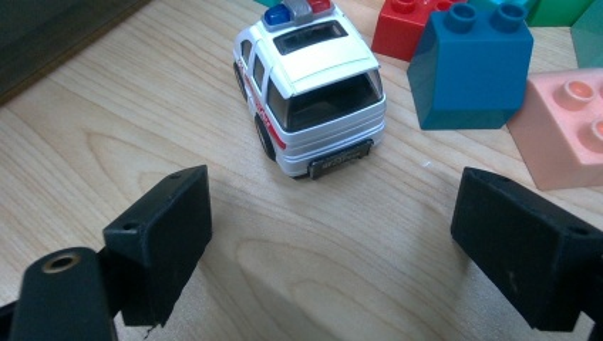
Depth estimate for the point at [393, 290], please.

9.2 centimeters

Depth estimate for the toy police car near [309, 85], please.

8.1 centimeters

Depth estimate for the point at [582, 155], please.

9.3 centimeters

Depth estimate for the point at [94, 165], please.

11.3 centimeters

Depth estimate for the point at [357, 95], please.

9.1 centimeters

